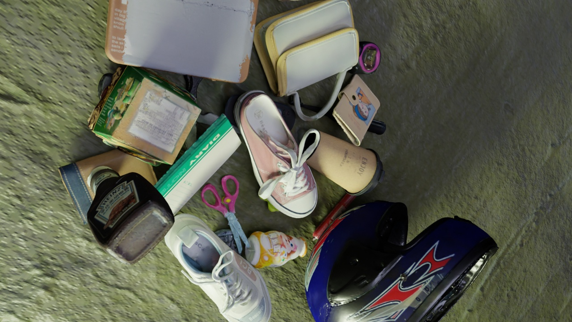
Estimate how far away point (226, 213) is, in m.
0.666
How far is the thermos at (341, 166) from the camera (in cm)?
73.3
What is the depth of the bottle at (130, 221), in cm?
47.6
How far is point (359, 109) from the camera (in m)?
0.717
